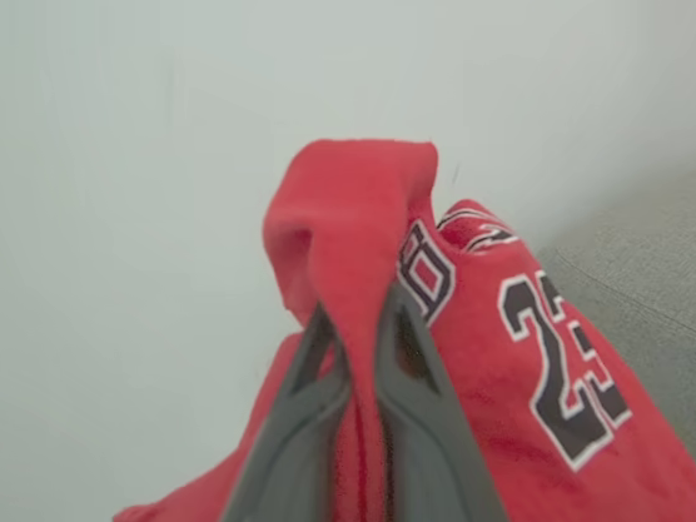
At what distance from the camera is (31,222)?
42.9 centimetres

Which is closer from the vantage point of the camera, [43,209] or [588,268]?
[43,209]

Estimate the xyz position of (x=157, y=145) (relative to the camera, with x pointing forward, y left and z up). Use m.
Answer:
(0.455, 0.141, 0.086)

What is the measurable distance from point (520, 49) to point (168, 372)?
451mm

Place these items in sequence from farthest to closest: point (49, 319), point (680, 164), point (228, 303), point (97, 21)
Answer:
point (680, 164)
point (228, 303)
point (49, 319)
point (97, 21)

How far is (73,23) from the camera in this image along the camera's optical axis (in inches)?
15.68

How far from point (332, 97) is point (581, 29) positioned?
29.7 cm

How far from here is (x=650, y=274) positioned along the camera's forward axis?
459 millimetres

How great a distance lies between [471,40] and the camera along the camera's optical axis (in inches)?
22.14

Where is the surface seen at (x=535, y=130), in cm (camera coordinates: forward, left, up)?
(64.8, -20.2, 13.9)

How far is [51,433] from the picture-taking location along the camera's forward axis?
1.631 ft

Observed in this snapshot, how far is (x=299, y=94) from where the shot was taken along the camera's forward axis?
49.8 centimetres

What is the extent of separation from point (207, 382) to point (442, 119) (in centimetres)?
33.1

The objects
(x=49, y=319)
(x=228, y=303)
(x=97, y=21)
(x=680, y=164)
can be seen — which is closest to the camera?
(x=97, y=21)

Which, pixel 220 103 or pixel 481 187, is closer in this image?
pixel 220 103

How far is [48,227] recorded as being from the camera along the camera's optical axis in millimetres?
437

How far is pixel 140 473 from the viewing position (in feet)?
1.826

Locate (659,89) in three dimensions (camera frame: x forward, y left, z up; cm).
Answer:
(72.7, -37.8, 20.8)

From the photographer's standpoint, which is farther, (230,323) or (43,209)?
(230,323)

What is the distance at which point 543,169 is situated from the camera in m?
0.676

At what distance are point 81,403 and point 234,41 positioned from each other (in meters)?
0.317

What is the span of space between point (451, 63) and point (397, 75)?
0.060m

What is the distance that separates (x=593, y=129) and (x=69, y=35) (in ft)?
1.807
